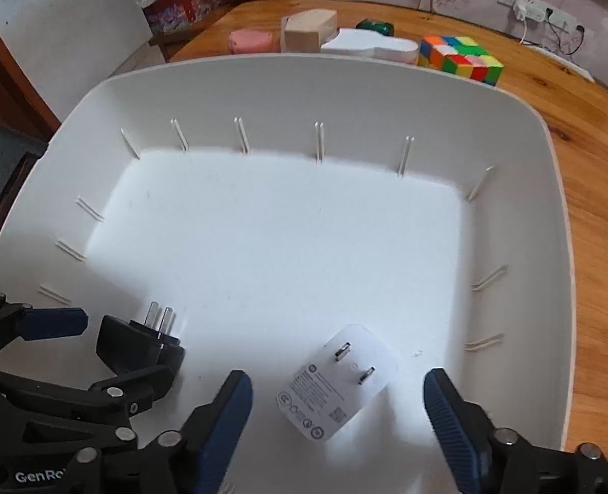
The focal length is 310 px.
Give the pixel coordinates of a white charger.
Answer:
(336, 383)

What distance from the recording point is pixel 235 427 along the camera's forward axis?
0.286ft

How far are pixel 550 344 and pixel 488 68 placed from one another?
228 millimetres

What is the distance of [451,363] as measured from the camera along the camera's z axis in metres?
0.153

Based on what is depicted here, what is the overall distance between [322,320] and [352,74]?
0.459 feet

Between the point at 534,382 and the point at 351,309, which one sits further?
the point at 351,309

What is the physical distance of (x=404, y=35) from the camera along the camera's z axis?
318 mm

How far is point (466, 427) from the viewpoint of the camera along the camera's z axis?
0.064 meters

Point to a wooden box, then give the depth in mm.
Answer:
(309, 29), 231 mm

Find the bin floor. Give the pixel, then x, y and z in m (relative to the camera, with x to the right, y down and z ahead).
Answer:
(283, 239), at (-0.013, -0.005, 0.197)

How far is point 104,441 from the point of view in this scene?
70 mm

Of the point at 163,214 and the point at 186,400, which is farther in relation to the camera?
the point at 163,214

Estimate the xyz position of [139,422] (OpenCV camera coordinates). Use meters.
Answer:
(-0.108, 0.105, 0.155)

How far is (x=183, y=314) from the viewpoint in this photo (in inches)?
7.21

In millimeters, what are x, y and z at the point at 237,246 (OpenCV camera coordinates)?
(-43, -1, 199)

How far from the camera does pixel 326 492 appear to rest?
0.129m

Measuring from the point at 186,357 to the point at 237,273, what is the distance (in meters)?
0.060

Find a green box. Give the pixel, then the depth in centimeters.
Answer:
(375, 27), 26.3 centimeters

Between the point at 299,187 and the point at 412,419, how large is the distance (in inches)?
6.42

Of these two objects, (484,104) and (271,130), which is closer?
(484,104)

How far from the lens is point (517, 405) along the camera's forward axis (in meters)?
0.090
